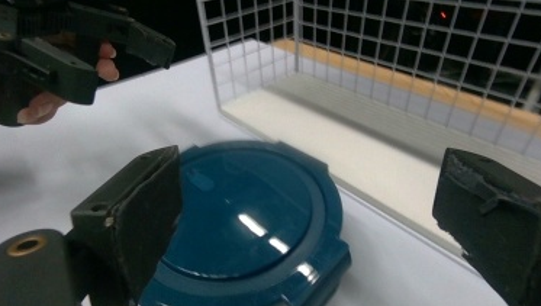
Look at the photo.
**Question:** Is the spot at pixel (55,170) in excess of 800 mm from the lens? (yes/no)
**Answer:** no

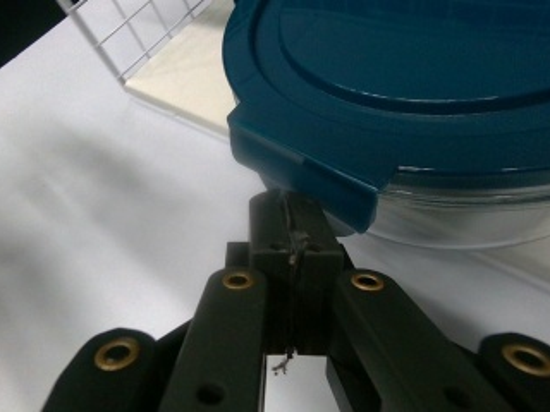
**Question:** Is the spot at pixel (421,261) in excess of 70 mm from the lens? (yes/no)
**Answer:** yes

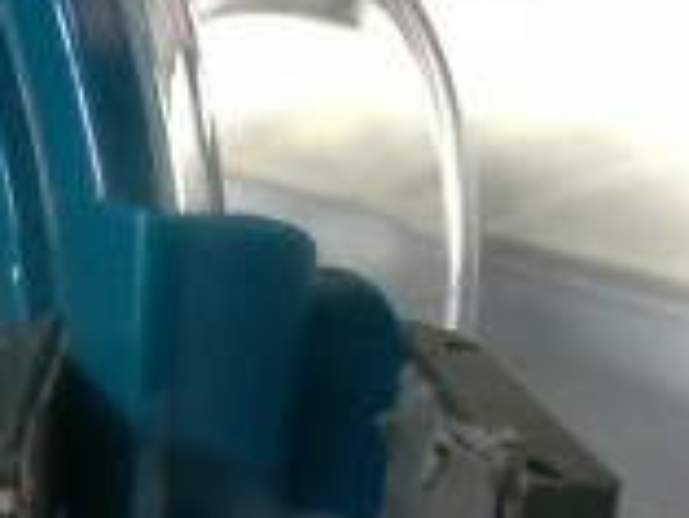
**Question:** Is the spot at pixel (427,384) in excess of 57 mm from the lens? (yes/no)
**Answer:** yes

